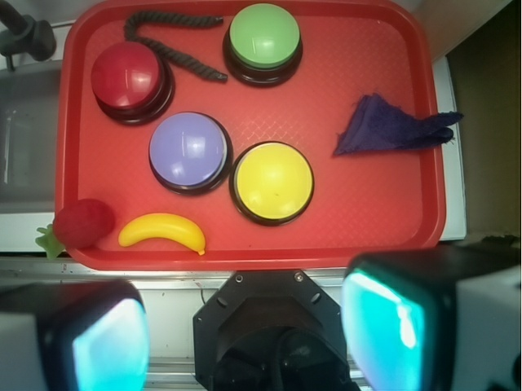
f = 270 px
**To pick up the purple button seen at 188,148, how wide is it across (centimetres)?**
7.7 centimetres

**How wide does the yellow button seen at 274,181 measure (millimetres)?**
78 millimetres

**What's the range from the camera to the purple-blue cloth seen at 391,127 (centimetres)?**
27.9 centimetres

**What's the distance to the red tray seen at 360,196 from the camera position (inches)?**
11.2 inches

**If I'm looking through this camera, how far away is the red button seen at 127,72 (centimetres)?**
25.2 centimetres

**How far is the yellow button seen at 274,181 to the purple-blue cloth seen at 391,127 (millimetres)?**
144 millimetres

